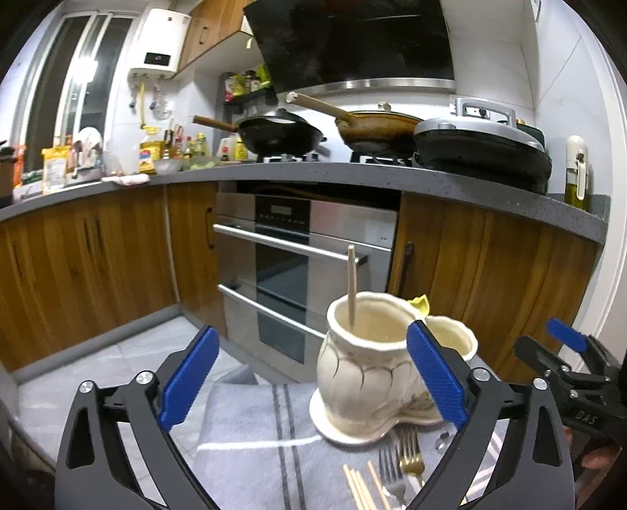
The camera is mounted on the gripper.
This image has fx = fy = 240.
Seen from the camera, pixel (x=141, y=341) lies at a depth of 96.1 cm.
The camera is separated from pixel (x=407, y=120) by 55.2 cm.
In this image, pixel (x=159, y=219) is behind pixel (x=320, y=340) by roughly 36.5 cm.
